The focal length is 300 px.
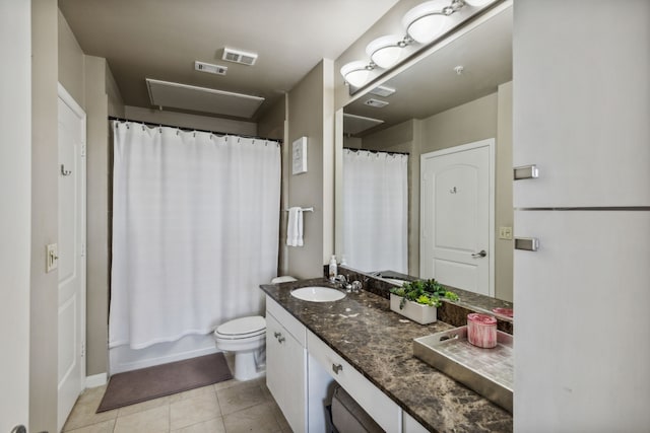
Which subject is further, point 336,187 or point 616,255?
point 336,187

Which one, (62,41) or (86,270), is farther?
(86,270)

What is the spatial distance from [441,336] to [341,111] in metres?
1.72

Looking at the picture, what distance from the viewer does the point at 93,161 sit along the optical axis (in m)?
2.31

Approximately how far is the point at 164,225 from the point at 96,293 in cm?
69

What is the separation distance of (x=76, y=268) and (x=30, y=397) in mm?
1354

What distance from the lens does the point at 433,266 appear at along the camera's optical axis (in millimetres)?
1601

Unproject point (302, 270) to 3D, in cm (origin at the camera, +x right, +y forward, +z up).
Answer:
(-20, 273, -48)

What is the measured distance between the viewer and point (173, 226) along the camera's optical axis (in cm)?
261

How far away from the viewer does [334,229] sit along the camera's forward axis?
93.7 inches

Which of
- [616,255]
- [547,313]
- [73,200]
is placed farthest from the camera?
[73,200]

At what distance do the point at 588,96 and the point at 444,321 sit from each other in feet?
3.99

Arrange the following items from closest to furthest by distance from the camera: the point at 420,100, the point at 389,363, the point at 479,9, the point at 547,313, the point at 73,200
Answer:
1. the point at 547,313
2. the point at 389,363
3. the point at 479,9
4. the point at 420,100
5. the point at 73,200

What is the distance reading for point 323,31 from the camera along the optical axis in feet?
6.66

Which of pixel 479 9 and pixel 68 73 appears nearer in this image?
pixel 479 9

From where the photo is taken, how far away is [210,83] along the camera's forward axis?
110 inches

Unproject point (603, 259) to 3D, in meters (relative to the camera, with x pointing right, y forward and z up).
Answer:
(0.40, 0.44, -0.06)

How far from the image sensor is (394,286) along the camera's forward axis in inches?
71.7

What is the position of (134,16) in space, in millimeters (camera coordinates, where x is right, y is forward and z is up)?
(-1170, 1868, 1229)

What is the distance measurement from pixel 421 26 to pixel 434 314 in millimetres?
1408

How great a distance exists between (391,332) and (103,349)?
7.59 ft

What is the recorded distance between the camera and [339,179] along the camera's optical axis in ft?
7.67

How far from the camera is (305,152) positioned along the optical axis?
2.63 m
